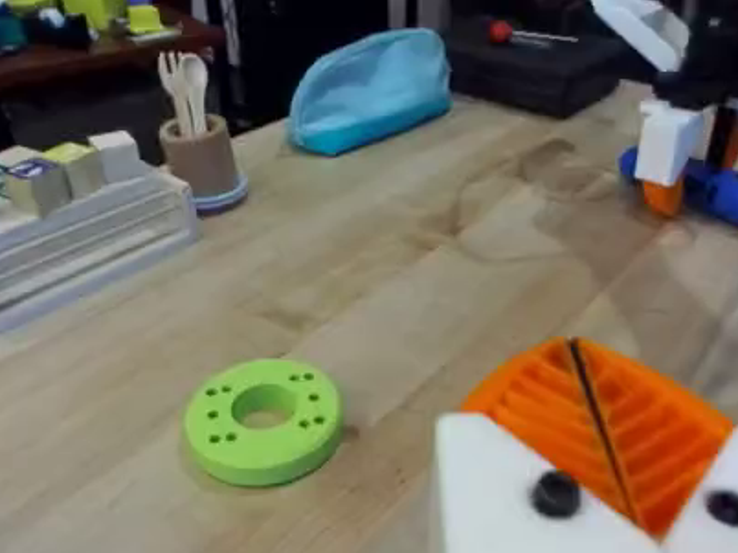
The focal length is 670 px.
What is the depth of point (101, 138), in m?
0.530
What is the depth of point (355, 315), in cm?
48.7
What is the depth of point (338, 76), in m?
0.690
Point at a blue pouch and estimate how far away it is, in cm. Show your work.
Location: (375, 89)
Opposite edges: (350, 45), (383, 136)
Span in the image = √((383 − 350)² + (136 − 45)²) = 97 px
Real span ≈ 9.8 cm
Distance = focal length × real span / span in the image = 670 × 9.8 / 97 = 67.7 cm
